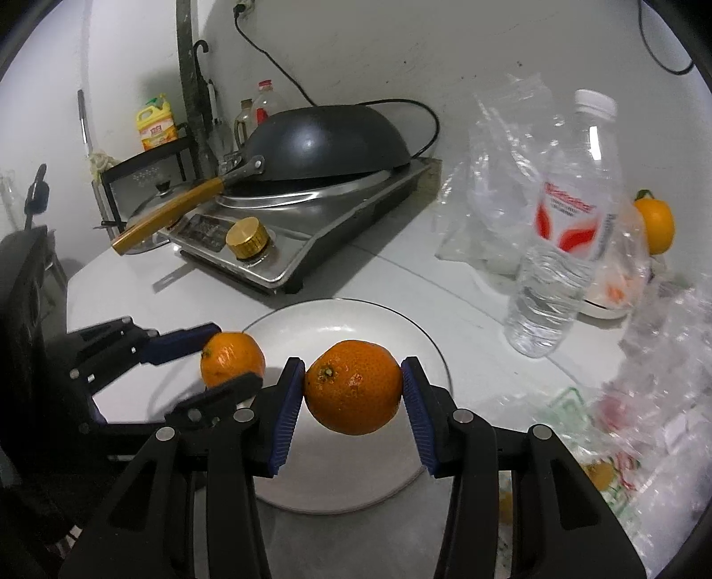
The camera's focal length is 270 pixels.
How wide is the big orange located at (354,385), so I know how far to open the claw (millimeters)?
40 mm
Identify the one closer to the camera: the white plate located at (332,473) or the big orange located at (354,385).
The big orange
